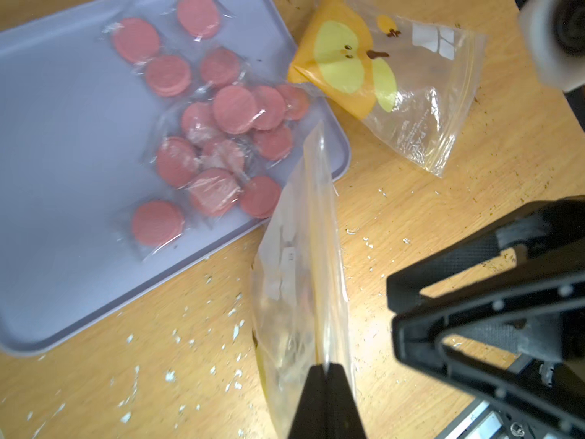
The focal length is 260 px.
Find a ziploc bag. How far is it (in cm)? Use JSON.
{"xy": [397, 69], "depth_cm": 26.5}
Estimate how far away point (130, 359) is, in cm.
25.4
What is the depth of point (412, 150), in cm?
30.1
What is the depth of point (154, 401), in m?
0.256
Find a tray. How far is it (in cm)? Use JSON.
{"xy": [51, 112], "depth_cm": 25.0}
